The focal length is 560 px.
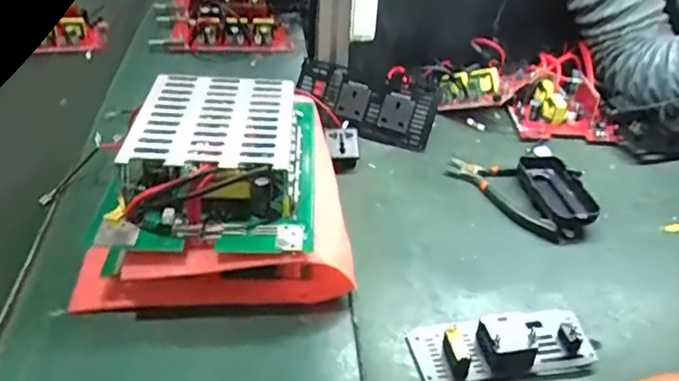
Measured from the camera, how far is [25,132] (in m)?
0.79

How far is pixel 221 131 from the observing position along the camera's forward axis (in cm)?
49.4

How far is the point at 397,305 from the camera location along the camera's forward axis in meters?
0.49

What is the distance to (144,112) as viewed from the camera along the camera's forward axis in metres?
0.51

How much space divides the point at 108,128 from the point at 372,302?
42.2 cm

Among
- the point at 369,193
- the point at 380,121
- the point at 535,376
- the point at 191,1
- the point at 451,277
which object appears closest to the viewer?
the point at 535,376

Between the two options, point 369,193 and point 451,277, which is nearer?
point 451,277

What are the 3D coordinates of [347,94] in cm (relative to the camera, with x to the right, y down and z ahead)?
(1.1, -12.2, 71.1)

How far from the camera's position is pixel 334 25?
70.0 centimetres

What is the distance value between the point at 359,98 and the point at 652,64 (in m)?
0.38

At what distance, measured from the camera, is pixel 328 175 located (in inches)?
22.89

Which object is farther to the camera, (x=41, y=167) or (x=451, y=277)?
(x=41, y=167)

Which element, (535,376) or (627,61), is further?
(627,61)

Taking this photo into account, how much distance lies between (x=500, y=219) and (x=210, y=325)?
31.4 cm

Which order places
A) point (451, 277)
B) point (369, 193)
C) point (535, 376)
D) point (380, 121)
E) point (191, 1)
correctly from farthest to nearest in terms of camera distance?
point (191, 1), point (380, 121), point (369, 193), point (451, 277), point (535, 376)

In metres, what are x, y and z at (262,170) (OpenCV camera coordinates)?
(-0.064, -0.017, 0.466)

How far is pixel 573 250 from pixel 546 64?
31.8cm

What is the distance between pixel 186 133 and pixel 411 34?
398 millimetres

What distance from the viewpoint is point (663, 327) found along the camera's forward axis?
48.5 centimetres

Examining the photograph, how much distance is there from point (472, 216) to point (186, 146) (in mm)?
302

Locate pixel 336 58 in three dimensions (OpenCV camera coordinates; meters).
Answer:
(-0.003, -0.171, 0.726)

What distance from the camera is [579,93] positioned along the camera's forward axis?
31.04 inches

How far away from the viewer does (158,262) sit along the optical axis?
450 mm
